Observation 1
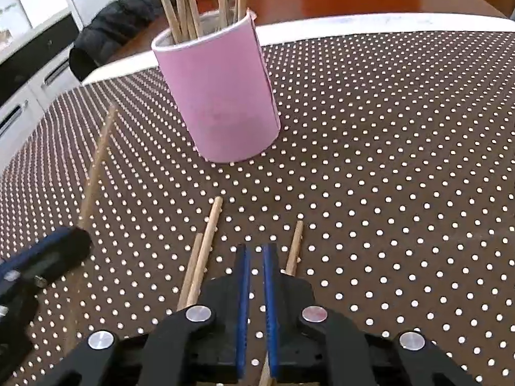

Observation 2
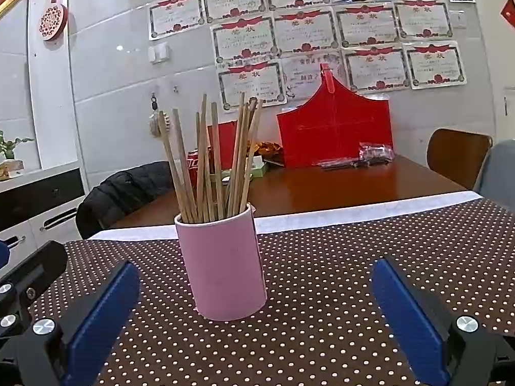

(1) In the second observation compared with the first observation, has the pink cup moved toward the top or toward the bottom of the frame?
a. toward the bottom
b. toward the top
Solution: a
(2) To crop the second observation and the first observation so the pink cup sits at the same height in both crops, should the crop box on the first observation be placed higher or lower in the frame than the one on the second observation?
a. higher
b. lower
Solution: a
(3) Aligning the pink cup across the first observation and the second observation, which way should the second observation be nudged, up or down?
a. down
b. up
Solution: b
